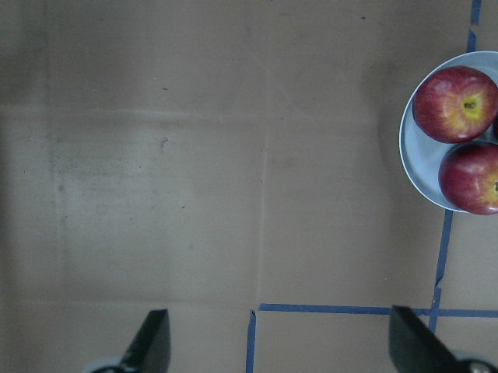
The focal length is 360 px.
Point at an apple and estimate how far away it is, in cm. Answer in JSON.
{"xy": [455, 102], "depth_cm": 35.6}
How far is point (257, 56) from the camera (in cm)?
41.5
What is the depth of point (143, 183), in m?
0.438
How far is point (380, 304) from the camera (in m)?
0.469
